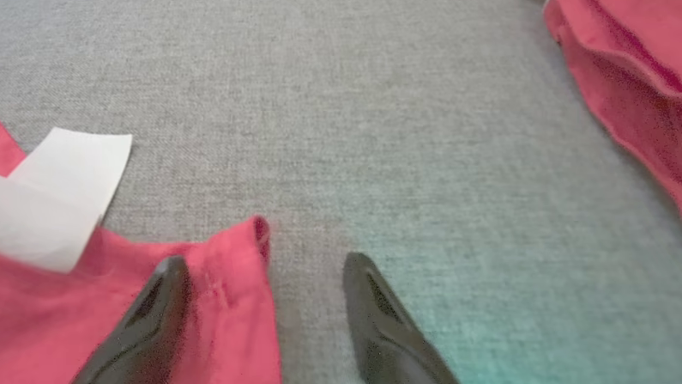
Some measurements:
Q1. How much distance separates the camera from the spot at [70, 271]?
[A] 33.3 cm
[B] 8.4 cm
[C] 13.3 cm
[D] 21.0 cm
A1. B

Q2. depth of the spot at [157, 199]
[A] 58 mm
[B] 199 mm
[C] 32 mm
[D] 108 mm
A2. D

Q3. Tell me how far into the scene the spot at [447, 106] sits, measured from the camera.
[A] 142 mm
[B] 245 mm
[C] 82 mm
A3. A

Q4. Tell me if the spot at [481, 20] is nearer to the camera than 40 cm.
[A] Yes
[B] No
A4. A

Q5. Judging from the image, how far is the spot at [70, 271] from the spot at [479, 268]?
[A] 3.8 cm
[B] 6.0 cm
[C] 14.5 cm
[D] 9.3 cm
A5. D

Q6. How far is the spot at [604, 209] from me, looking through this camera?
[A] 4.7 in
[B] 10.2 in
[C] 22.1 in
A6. A

